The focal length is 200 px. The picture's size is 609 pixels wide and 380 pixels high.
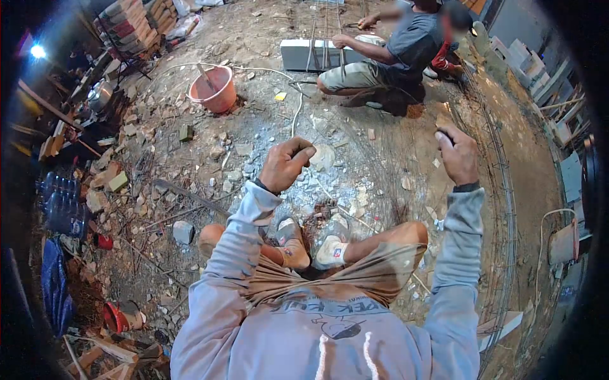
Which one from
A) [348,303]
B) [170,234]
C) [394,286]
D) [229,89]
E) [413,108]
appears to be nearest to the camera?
[348,303]

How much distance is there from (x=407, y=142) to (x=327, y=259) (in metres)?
0.816

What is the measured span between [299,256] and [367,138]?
715mm

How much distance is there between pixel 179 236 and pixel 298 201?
625 millimetres

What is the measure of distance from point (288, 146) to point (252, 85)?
104.2cm

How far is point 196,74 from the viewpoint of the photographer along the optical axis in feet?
4.425

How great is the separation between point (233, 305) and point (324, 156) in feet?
2.676

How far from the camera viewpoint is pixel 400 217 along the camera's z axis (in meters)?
0.865

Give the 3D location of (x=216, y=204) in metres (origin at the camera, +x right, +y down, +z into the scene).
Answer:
(-0.403, 0.092, 0.886)

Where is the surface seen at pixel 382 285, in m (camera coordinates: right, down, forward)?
(0.233, 0.283, 0.462)

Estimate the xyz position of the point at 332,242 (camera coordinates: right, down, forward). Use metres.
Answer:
(0.130, 0.222, 0.735)

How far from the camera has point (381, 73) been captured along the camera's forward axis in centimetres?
85.7

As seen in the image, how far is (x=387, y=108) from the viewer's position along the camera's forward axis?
1.094 m

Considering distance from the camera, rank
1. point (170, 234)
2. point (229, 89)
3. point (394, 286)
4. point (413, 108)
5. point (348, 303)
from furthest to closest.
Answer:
point (413, 108), point (229, 89), point (170, 234), point (394, 286), point (348, 303)

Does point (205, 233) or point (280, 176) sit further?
point (205, 233)

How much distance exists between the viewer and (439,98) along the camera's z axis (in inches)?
43.95

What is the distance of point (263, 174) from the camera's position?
1.117ft

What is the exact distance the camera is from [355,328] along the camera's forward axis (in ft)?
0.692

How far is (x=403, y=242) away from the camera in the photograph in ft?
1.600

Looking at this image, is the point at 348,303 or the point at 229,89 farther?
the point at 229,89

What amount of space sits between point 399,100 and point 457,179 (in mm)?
1104

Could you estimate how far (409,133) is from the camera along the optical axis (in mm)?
1040
